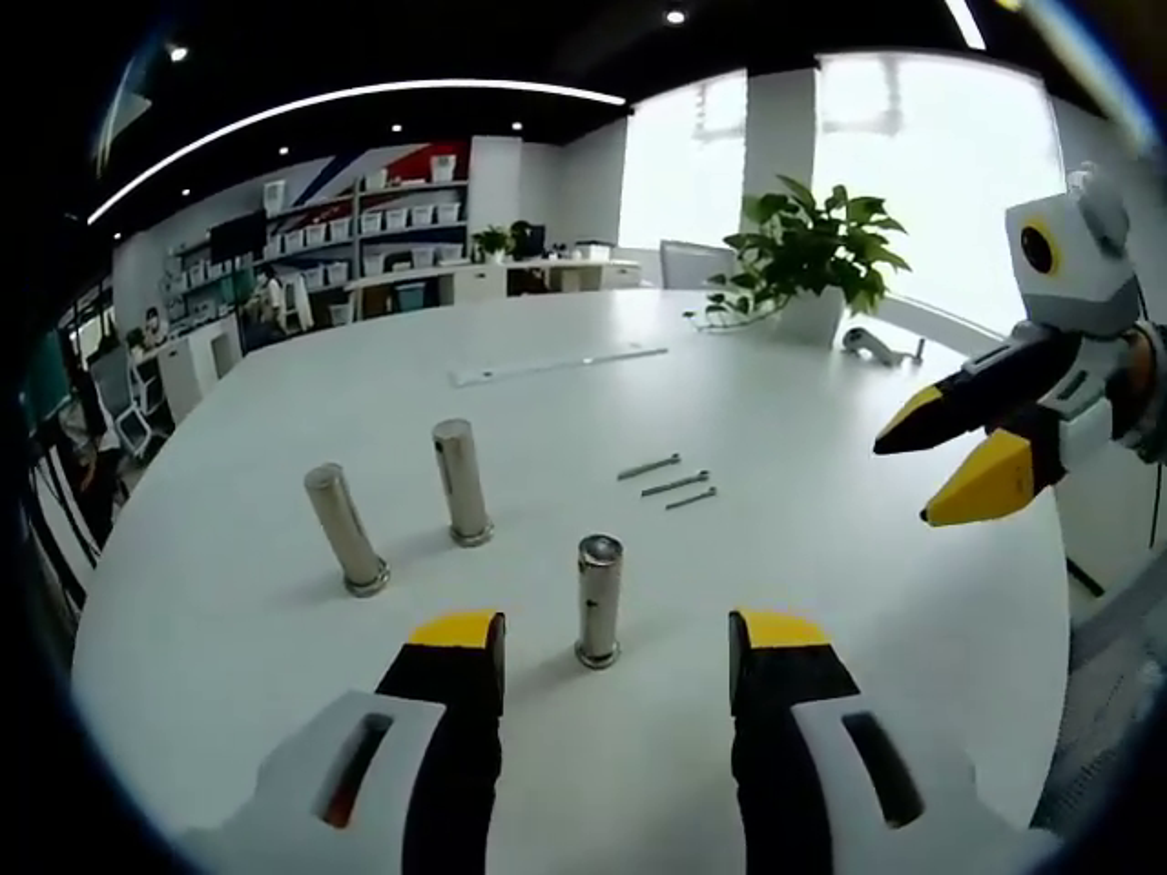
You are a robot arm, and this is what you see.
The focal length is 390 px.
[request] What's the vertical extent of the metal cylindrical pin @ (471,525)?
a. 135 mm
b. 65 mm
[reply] b
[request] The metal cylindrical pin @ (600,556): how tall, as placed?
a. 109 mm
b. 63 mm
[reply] b
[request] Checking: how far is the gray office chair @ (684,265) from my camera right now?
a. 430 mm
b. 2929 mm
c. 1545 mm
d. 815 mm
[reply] c
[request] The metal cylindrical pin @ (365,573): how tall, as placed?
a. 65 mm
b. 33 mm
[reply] a
